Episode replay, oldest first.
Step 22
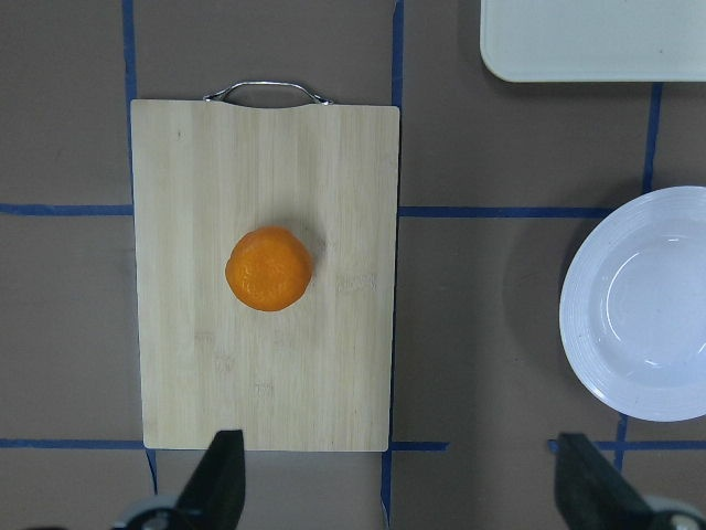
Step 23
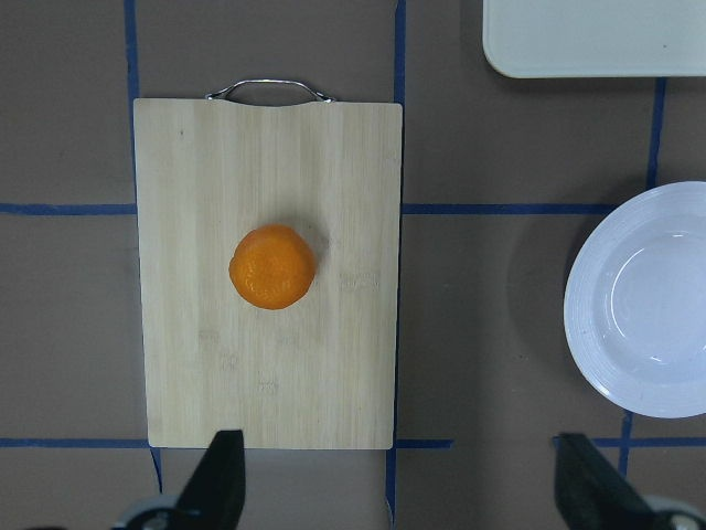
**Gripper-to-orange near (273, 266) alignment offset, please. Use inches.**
3.2 inches to the left, 1.1 inches up

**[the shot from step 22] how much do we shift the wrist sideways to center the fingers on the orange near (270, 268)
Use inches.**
3.3 inches to the left

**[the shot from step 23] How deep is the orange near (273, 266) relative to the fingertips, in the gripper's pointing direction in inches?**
10.4 inches

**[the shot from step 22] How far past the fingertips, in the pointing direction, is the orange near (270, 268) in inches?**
10.4 inches

